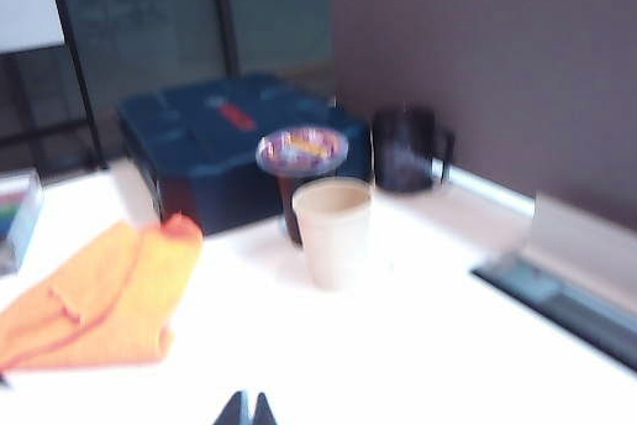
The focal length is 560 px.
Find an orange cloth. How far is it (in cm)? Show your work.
Position in the image: (101, 311)
Edges: (18, 367), (199, 251)
Apparent size = sqrt((199 - 18)**2 + (367 - 251)**2) = 215 px
Real size ~ 20.3 cm
Depth = focal length * real size / apparent size = 560 * 20.3 / 215 = 52.9 cm
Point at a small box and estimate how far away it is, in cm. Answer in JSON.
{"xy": [191, 136], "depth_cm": 71.7}
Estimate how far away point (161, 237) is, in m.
0.64
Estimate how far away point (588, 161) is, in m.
0.54
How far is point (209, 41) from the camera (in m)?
2.83
